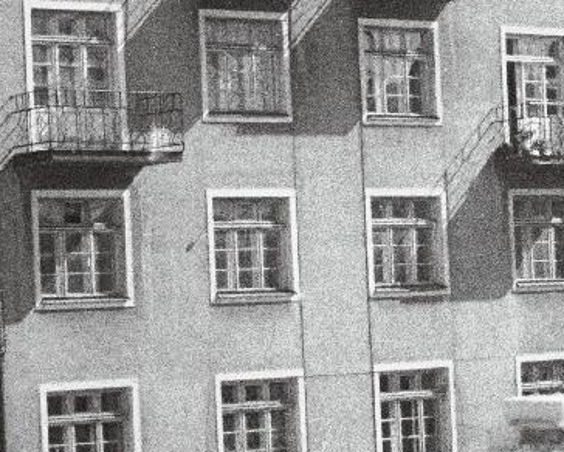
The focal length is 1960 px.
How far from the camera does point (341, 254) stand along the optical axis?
1315 inches

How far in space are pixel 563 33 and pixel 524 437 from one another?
30083 mm

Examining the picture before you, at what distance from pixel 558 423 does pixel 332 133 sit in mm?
26786

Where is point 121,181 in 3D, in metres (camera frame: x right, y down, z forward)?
(-2.54, -0.70, 31.30)

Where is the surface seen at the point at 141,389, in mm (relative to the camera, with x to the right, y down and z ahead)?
(-2217, 2587, 31132)

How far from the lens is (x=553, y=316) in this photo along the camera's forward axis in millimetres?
35763

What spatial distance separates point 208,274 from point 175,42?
12.5 feet

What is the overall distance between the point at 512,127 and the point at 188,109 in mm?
6639

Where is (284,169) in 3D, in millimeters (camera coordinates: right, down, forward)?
(40, -951, 33046)

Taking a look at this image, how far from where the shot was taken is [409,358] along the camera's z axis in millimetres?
33971

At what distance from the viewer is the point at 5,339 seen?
29918mm

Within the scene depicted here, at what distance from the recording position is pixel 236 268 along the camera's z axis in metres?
32.5

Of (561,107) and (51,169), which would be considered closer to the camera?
(51,169)

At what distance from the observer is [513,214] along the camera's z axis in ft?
117

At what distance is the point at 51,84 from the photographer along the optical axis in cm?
3099

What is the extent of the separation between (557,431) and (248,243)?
2587cm

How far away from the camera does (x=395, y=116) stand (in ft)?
113

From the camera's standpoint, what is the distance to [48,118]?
30214 millimetres

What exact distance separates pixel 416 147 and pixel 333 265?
9.35 feet
